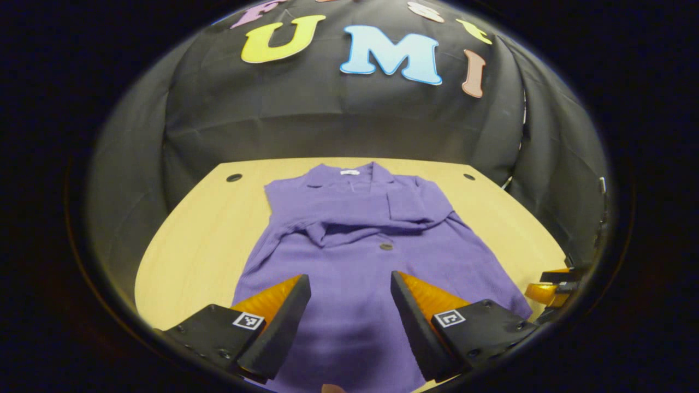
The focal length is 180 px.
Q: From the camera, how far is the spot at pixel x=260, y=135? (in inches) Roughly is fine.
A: 23 in
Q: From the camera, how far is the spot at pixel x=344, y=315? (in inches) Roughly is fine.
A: 7 in
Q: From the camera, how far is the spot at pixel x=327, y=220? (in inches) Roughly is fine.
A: 11 in
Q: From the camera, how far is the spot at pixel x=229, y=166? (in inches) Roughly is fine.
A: 22 in
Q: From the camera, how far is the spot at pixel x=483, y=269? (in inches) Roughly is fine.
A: 9 in
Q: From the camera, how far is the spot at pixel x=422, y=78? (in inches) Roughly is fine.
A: 18 in
